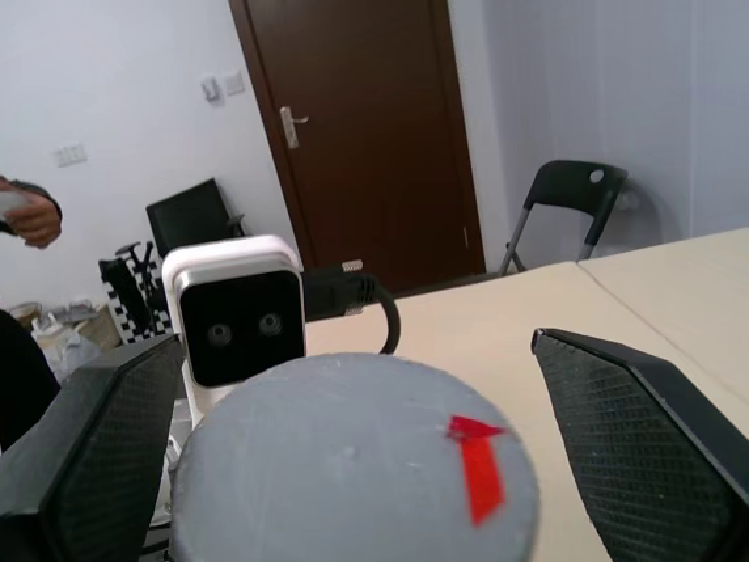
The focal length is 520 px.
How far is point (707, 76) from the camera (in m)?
0.85
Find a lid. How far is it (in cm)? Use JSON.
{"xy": [348, 484], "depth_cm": 6.6}
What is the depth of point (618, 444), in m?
0.07
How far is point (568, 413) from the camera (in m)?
0.09
